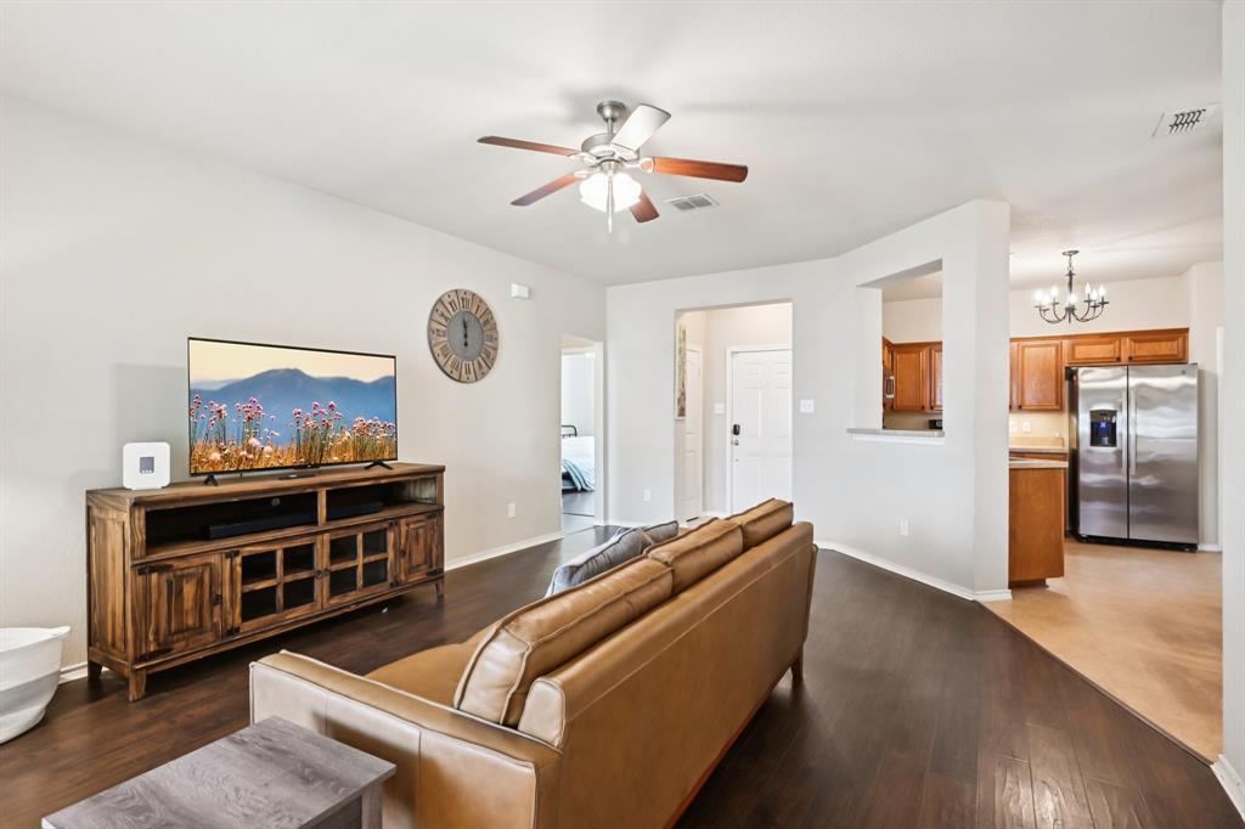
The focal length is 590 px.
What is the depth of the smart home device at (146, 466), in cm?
303.4
